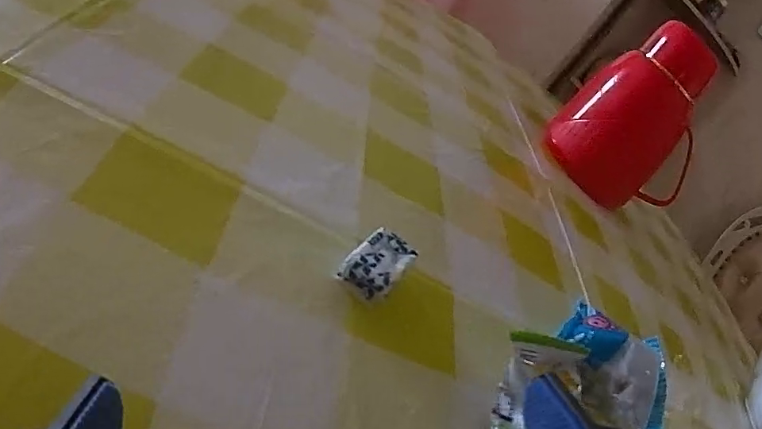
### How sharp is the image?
Somewhat soft and grainy

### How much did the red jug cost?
Can't tell from the photo

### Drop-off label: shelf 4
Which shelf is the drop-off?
Shelf 4

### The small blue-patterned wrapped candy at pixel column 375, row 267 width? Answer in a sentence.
To fit around the small blue-patterned wrapped candy at pixel column 375, row 267, the fingers should spread 2.2 cm.

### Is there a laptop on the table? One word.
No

